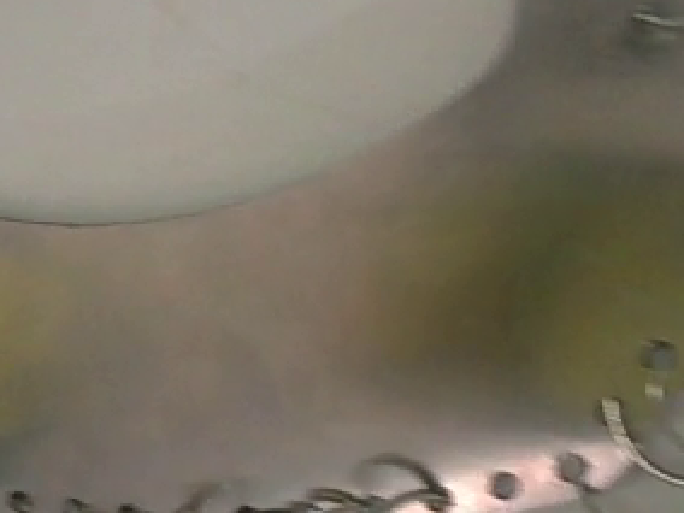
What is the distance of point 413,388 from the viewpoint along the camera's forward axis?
0.130 metres

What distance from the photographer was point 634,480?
0.126m

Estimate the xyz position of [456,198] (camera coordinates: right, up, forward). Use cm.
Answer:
(1.5, 0.7, 12.1)

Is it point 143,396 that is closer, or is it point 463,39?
point 463,39

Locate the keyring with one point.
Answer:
(232, 314)

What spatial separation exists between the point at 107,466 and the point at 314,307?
43 mm

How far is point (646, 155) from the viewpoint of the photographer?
0.113 m

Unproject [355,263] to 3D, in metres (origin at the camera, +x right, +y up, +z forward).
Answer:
(0.002, -0.001, 0.127)

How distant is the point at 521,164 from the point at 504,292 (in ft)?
0.055

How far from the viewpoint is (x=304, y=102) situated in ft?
0.405

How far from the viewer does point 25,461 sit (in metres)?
0.151

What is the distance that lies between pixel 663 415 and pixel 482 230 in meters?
0.034

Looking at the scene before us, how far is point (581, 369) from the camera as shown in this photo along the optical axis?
0.122 meters

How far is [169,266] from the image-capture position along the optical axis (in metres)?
0.135

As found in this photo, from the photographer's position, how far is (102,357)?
14.1 cm

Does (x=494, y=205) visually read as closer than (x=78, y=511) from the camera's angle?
Yes

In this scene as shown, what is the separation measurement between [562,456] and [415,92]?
0.053 metres
